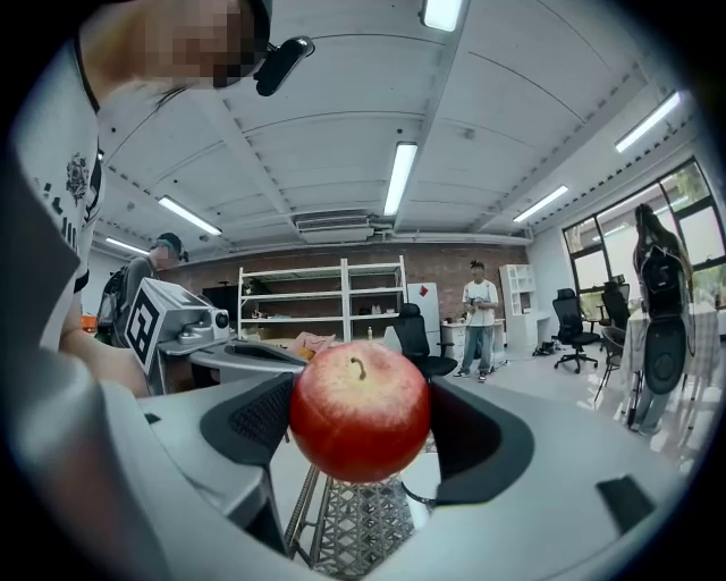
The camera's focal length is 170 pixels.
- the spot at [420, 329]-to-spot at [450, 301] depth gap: 1.07 m
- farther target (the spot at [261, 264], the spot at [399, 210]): the spot at [261, 264]
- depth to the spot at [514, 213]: 2.48 m
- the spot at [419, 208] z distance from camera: 2.60 m
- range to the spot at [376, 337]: 2.84 m
